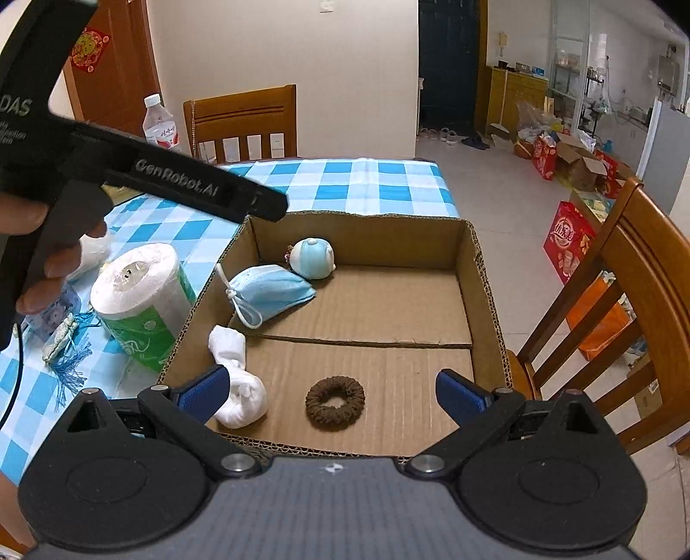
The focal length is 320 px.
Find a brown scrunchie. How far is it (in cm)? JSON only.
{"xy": [339, 386], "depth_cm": 25.1}
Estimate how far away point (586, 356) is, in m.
1.05
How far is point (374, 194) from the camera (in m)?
0.52
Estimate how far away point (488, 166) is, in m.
2.40
